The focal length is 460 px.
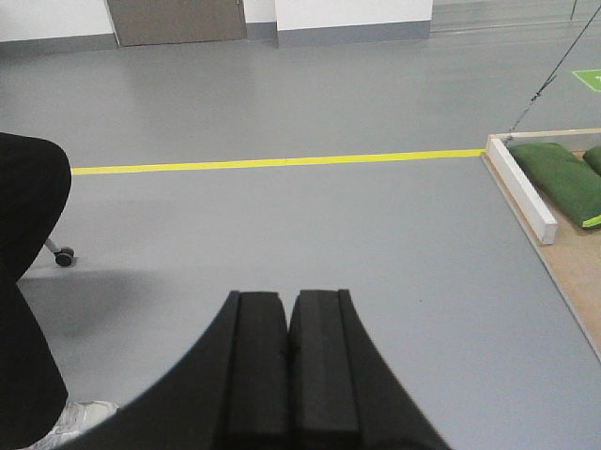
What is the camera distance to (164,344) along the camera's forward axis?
1.18 metres

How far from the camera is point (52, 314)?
1.30 metres

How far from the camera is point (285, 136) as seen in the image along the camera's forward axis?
2.04 meters

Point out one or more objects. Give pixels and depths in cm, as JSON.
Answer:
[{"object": "black chair", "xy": [64, 257], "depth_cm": 144.1}, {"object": "shoe", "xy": [80, 416], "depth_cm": 96.8}]

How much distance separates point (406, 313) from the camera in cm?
118.8

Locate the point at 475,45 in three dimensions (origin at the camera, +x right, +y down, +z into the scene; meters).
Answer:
(1.071, -0.918, 2.714)

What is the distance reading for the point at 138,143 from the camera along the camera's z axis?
82.61 inches

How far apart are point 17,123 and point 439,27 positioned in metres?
2.53

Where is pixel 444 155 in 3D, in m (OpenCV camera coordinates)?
(0.591, -0.186, 1.789)

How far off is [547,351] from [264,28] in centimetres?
269.6

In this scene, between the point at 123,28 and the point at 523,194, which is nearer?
the point at 523,194

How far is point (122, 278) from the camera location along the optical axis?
138.8cm

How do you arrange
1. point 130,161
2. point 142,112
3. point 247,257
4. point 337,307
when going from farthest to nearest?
point 142,112
point 130,161
point 247,257
point 337,307

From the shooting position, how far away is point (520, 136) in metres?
1.67

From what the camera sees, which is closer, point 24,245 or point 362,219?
point 24,245

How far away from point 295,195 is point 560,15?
238.2 centimetres

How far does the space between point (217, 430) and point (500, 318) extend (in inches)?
47.95

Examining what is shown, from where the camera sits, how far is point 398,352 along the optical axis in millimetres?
1095
